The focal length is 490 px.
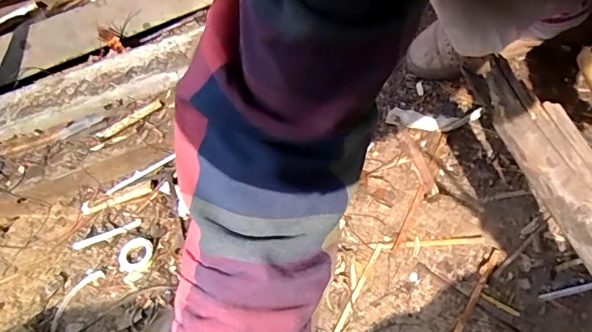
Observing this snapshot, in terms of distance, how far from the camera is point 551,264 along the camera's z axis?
471 mm

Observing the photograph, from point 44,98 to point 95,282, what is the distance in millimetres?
251

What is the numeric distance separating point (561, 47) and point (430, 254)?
339 millimetres

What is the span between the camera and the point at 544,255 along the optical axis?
476 mm

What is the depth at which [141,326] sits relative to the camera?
512 mm

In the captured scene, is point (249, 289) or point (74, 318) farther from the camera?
point (74, 318)

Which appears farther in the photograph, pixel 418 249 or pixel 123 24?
pixel 123 24

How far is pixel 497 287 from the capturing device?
0.466 metres

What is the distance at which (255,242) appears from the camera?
283 millimetres

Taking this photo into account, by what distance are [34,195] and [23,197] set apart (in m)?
0.012

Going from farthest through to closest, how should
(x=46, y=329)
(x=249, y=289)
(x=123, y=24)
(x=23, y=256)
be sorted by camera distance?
(x=123, y=24) → (x=23, y=256) → (x=46, y=329) → (x=249, y=289)

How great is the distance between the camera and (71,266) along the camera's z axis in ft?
1.860

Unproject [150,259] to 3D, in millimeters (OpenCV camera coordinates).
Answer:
(-166, 107, 556)

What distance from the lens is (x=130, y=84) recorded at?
2.080ft

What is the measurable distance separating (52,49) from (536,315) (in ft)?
2.293

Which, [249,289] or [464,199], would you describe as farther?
[464,199]

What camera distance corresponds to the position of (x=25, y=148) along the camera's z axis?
2.009ft

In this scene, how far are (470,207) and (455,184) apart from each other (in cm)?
3.0

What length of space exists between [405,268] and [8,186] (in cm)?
47.4

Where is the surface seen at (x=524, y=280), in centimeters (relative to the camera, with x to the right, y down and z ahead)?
(21.8, 10.9, 46.6)

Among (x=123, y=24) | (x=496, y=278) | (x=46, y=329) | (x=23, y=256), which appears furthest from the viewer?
(x=123, y=24)

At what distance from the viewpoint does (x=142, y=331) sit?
509 millimetres

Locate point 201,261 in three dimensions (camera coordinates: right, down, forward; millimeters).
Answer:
(-58, 59, 300)
